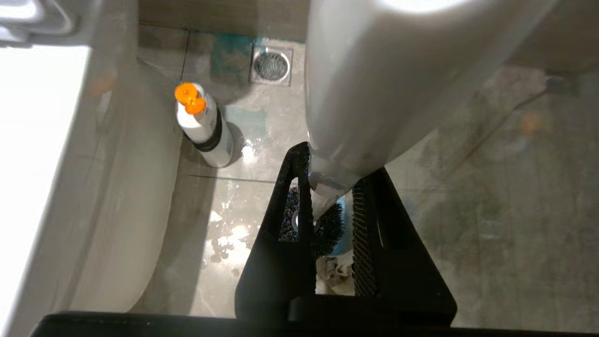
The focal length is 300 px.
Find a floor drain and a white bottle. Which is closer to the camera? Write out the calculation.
Floor drain: pixel (271, 57), depth ~ 74.3 cm
White bottle: pixel (202, 123), depth ~ 45.6 cm
Comparison: 45.6 < 74.3
Closer to the camera: white bottle
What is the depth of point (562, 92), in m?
0.801
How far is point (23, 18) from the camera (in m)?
0.227
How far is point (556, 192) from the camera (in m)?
0.726
